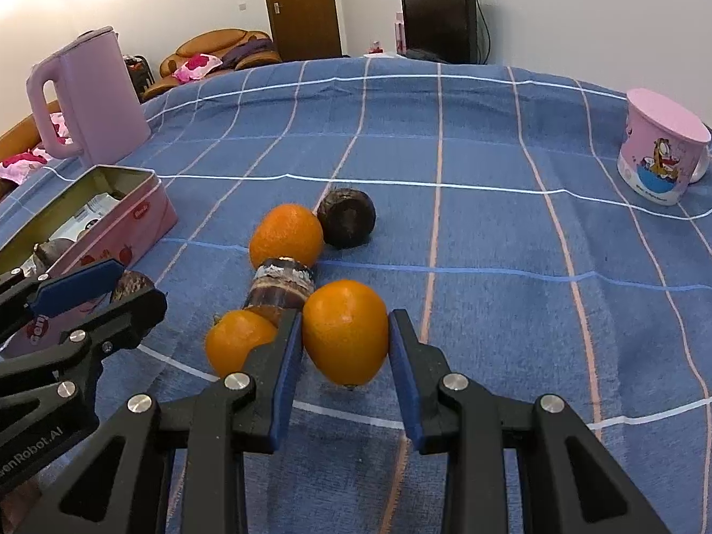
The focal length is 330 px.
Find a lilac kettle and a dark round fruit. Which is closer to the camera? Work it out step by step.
Lilac kettle: at (102, 110), depth ≈ 38.0 cm
Dark round fruit: at (345, 213), depth ≈ 19.8 cm
Compare the depths: 19.8 < 38.0
Closer: dark round fruit
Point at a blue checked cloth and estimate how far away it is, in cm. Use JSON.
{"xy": [518, 252], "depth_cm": 18.5}
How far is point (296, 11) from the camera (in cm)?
355.0
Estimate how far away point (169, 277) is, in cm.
20.9
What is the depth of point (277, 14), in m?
3.504
